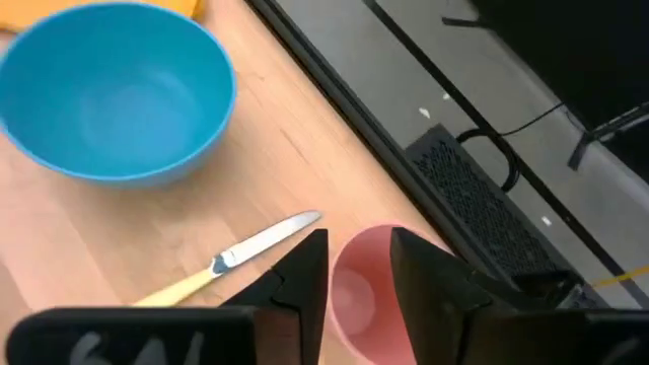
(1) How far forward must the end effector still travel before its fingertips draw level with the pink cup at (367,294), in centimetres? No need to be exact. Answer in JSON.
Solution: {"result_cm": 13}
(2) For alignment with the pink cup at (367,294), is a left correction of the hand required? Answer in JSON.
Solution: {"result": false}
